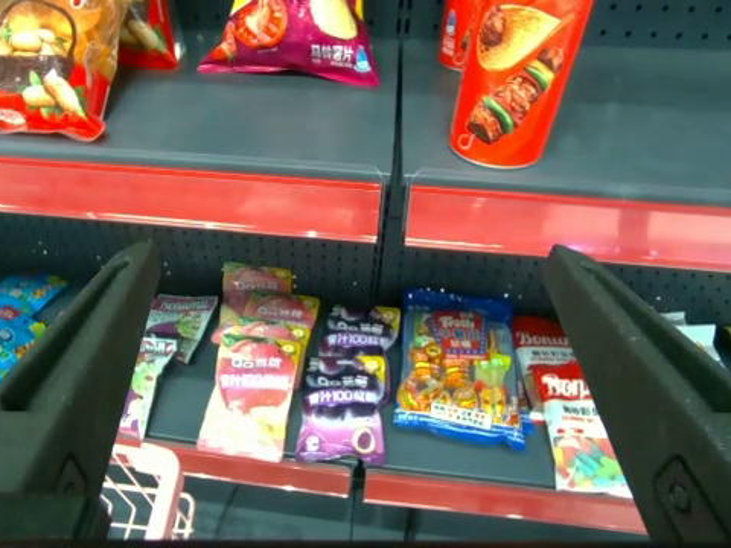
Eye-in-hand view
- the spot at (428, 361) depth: 69 centimetres
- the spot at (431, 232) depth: 33 centimetres
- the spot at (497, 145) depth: 34 centimetres
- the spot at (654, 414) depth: 9 centimetres
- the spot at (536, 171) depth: 33 centimetres
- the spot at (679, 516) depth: 9 centimetres
